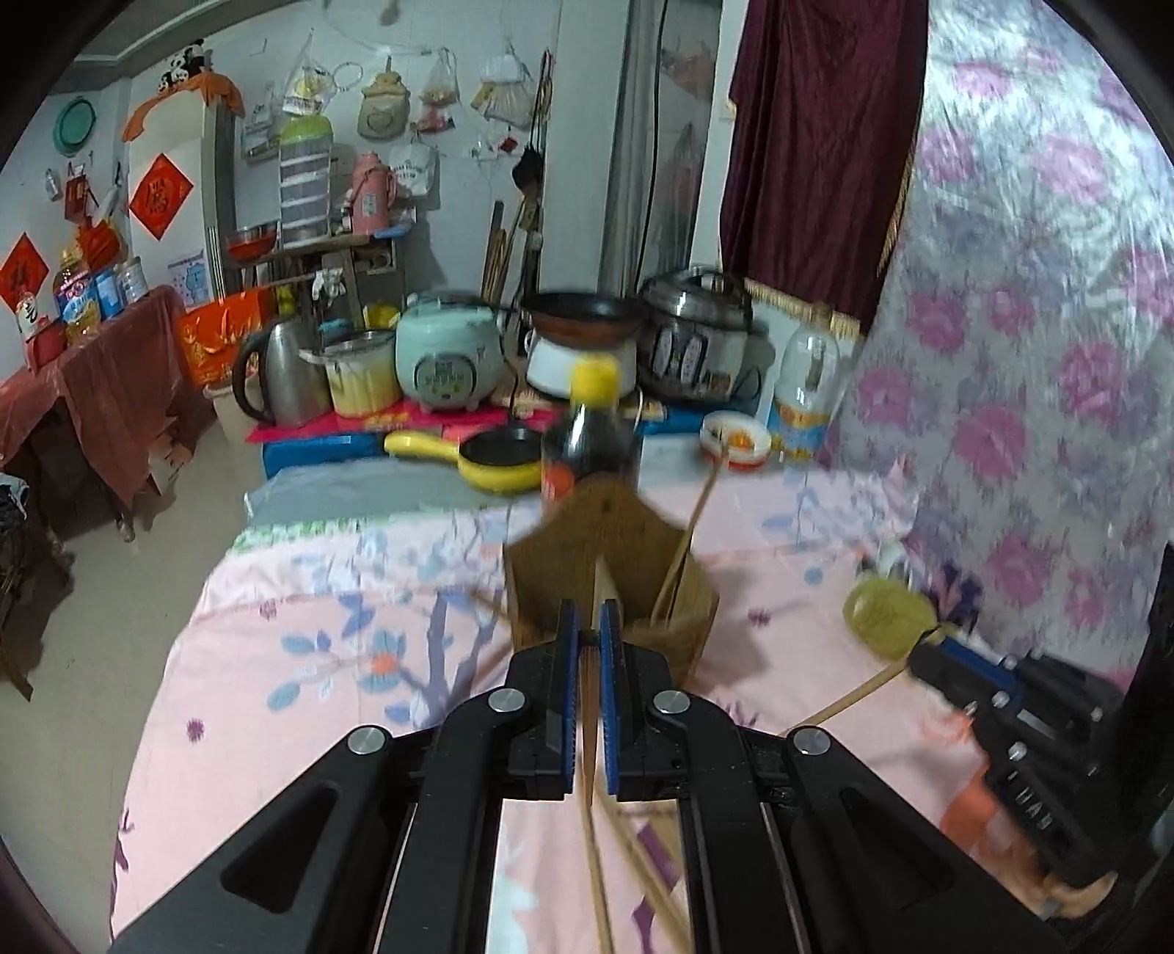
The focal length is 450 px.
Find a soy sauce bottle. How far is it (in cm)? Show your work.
Position in the image: (593, 439)
Opposite edges: (546, 432), (632, 430)
Size in pixels = √((632 - 546)² + (432 - 430)²) = 86 px
Physical size ≈ 6.1 cm
Depth = focal length × physical size / size in pixels = 450 × 6.1 / 86 = 31.9 cm
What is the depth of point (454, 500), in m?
0.619
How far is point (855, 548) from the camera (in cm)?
55.1
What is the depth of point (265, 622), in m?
0.389
